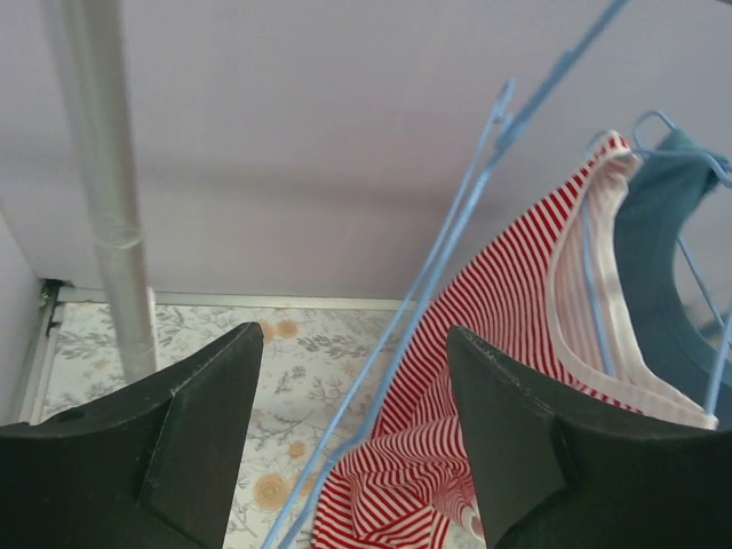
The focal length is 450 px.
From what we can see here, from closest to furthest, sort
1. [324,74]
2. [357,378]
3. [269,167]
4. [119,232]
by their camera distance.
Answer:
[119,232] → [324,74] → [269,167] → [357,378]

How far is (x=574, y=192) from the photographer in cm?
42.8

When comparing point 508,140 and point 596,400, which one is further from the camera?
point 508,140

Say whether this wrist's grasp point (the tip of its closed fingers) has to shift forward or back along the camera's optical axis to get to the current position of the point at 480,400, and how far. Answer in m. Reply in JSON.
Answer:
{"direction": "back", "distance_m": 0.041}

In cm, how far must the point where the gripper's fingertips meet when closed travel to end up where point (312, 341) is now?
49.3

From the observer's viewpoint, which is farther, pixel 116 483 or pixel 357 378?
pixel 357 378

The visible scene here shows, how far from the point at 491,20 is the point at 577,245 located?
0.208m

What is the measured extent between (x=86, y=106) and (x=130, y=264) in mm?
90

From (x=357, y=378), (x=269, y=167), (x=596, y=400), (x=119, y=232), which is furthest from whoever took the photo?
(x=357, y=378)

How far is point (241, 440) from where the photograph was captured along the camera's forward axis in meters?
0.126

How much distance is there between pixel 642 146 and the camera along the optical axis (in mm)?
464

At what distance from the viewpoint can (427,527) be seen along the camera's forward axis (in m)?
0.517

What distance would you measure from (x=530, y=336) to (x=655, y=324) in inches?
5.00

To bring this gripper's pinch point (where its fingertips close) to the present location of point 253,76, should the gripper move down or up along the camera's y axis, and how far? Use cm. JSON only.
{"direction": "up", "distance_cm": 19.1}

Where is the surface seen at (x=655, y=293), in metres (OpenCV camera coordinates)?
(0.284, 0.014, 0.422)

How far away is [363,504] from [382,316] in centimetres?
28.1

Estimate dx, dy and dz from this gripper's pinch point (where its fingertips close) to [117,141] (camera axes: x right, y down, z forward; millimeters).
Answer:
(-86, -68, 13)

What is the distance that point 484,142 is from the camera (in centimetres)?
47.9

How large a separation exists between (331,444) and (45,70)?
0.479m

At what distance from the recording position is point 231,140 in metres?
0.431

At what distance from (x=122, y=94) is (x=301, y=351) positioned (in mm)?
497

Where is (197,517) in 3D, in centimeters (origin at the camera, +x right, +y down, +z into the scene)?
(-3.3, 4.9, 9.1)

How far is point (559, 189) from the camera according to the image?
1.466ft

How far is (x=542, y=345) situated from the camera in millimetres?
379

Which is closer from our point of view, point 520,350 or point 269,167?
point 520,350

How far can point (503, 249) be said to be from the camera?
490 mm

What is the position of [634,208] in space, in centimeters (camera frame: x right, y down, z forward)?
(28.2, -7.1, 45.1)
